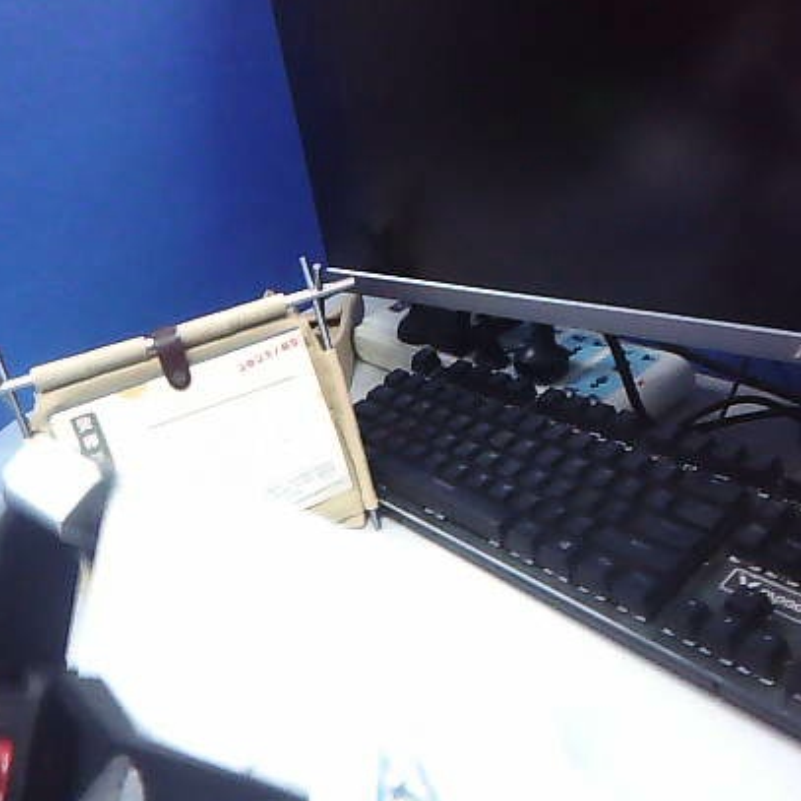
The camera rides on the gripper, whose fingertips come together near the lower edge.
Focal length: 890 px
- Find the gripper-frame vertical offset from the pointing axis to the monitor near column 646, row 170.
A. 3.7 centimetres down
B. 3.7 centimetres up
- A. 3.7 centimetres down
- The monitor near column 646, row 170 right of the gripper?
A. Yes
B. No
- A. Yes
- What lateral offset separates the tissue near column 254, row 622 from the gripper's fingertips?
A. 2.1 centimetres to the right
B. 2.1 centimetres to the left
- B. 2.1 centimetres to the left
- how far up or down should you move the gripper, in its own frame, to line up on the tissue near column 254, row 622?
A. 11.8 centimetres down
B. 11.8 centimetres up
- A. 11.8 centimetres down
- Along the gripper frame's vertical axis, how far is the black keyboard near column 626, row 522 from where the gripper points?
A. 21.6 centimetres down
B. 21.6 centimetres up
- A. 21.6 centimetres down
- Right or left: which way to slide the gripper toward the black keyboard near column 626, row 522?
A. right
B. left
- A. right
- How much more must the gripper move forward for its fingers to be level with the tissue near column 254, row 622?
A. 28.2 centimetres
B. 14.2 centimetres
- B. 14.2 centimetres
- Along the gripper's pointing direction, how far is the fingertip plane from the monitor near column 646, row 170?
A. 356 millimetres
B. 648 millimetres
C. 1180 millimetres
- A. 356 millimetres
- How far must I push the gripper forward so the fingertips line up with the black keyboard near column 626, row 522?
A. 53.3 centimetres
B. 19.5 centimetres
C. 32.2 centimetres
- C. 32.2 centimetres
